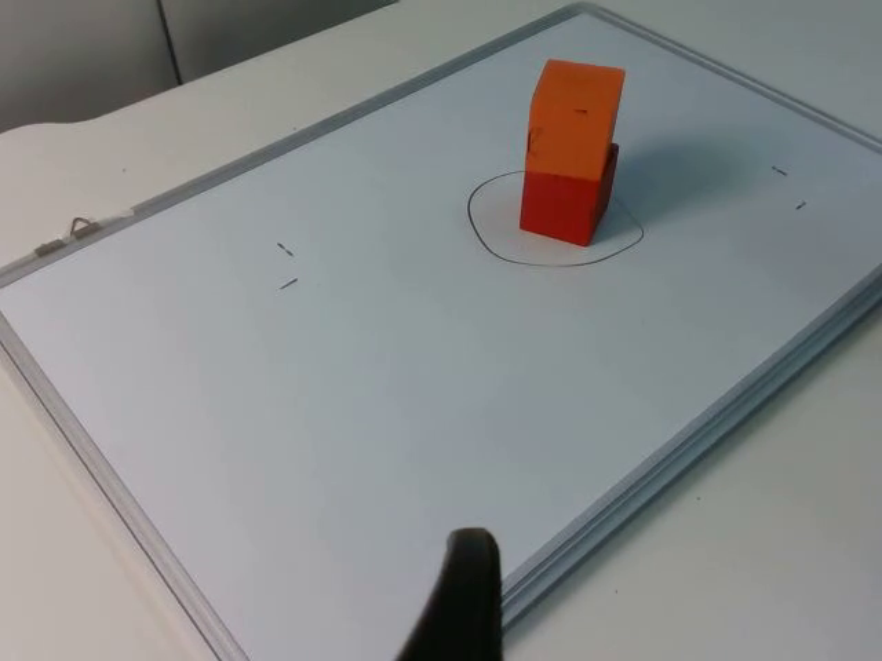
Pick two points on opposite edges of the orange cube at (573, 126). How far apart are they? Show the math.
Actual size ~ 11.2 cm
Endpoints: (563, 240), (580, 63)
Size in pixels = sqrt((580 - 563)**2 + (240 - 63)**2) = 178 px
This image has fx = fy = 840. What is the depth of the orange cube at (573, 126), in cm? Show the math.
Distance from the camera = focal length * actual size / size in pixels = 840 * 11.2 / 178 = 52.9 cm
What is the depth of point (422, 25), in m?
0.804
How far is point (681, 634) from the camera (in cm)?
40.0
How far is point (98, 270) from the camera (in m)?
0.567
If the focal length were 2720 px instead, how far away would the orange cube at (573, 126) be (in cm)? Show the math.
Distance from the camera = focal length * actual size / size in pixels = 2720 * 11.2 / 178 = 171.1 cm
